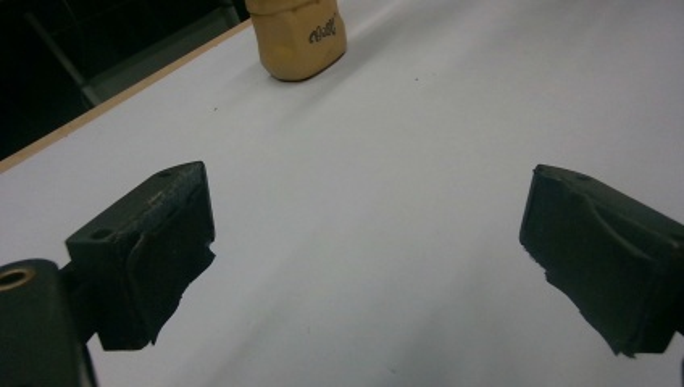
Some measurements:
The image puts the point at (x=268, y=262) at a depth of 7.1 inches.
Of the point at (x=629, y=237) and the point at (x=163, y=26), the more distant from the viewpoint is the point at (x=163, y=26).
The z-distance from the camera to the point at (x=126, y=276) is 2.6 inches.
